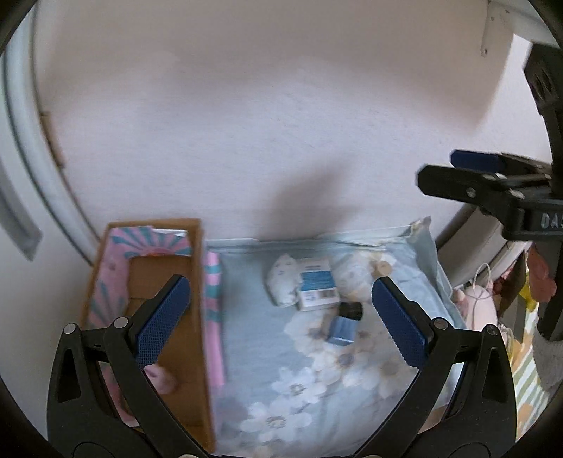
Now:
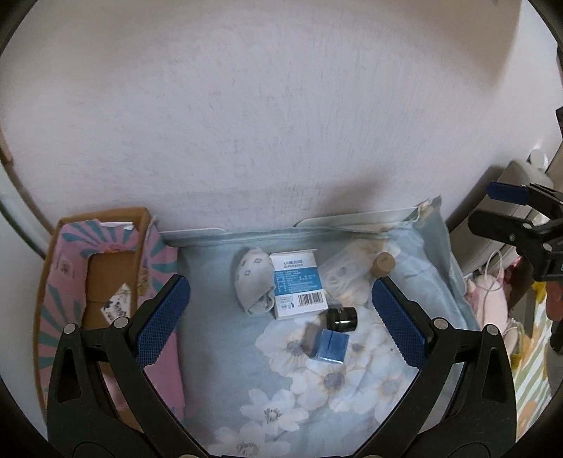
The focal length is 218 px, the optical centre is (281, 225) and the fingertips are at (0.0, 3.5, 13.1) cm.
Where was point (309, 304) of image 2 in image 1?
[326, 298]
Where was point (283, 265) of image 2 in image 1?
[305, 268]
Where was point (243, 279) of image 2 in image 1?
[277, 277]
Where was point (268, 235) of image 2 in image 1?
[294, 244]
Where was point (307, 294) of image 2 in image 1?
[324, 290]
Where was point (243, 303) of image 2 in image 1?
[276, 296]
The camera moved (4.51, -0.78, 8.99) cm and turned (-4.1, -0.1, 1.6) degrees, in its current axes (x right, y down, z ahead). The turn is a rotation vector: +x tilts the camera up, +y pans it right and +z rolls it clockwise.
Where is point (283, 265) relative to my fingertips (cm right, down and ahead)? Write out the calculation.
In image 1: (305, 268)
Lens distortion: small
With the camera's turn undone = (305, 268) rotated by (4.1, 0.1, -1.6) degrees = (306, 251)
Shift in x = 306 - 283 = 23 px
Pixels from centre = 306 - 281 = 25 px
Depth = (focal length * move right - pixels from centre * move ahead) / shift = (218 * 4.51 - 25 * 8.99) / 23 = (983.18 - 224.75) / 23 = 758.43 / 23 = 33.0 cm
Right of the camera = (x - centre x) * depth / focal length = (283 - 281) * 33.0 / 218 = 0.3 cm
Down from the camera = (y - centre y) * depth / focal length = (265 - 225) * 33.0 / 218 = 6.1 cm
From the fingertips = (right, down, depth) - fingertips = (0.3, 6.1, 33.0) - (0.0, 3.5, 13.1) = (0.3, 2.6, 19.9) cm
Is that point where the fingertips would close? no
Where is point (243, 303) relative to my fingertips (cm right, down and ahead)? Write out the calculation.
In image 1: (276, 296)
Lens distortion: small
With the camera's turn undone = (276, 296) rotated by (4.1, 0.1, -1.6) degrees = (278, 279)
Shift in x = 278 - 243 = 35 px
Pixels from centre = 278 - 281 = -3 px
Depth = (focal length * move right - pixels from centre * move ahead) / shift = (218 * 4.51 - (-3) * 8.99) / 35 = (983.18 - (-26.97)) / 35 = 1010.15 / 35 = 28.9 cm
Right of the camera ~ -5.4 cm
Down from the camera ~ 10.8 cm
From the fingertips = (right, down, depth) - fingertips = (-5.4, 10.8, 28.9) - (0.0, 3.5, 13.1) = (-5.4, 7.3, 15.8) cm
Is that point where the fingertips would close? no
